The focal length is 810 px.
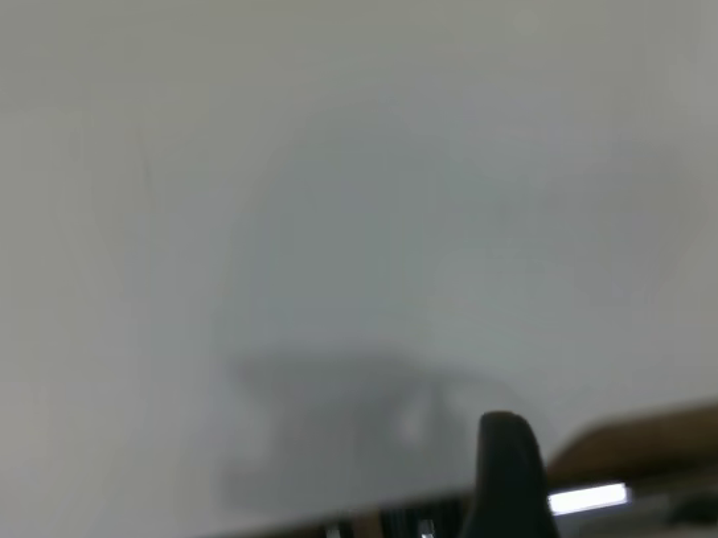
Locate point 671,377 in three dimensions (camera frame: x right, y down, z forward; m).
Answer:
(0.184, 0.064, 0.473)

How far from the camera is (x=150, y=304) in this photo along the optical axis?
485 millimetres

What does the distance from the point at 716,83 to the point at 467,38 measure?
152mm

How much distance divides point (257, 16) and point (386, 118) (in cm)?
10.1

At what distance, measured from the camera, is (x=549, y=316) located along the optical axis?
478 millimetres

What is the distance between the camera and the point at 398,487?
469mm

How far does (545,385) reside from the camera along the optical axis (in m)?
0.47

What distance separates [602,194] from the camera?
0.48 meters

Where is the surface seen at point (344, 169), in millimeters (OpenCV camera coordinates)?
(-9, -60, 491)

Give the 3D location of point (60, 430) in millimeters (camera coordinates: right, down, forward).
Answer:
(-173, 94, 479)

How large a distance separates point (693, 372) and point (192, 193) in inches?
12.42

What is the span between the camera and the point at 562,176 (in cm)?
48.6

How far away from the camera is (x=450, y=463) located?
1.543 ft

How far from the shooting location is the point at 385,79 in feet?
1.63

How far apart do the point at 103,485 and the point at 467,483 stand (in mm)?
210

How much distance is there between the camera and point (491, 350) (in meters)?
0.48

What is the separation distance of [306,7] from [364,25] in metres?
0.04

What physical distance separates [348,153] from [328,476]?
0.19 metres
